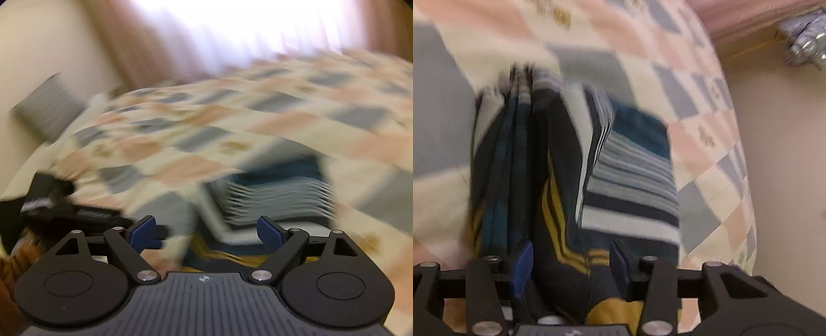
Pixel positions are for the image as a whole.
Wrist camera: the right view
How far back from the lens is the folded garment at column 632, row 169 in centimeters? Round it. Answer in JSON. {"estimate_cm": 29}
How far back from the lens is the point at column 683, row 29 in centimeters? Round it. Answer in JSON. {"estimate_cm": 86}
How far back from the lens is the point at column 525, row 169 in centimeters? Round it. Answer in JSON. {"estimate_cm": 20}
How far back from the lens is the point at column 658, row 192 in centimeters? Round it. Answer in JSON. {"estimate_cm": 31}
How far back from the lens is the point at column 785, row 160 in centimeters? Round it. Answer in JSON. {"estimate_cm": 176}
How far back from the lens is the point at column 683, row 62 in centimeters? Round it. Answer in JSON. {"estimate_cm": 75}
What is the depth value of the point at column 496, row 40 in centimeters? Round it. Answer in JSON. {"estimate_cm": 25}
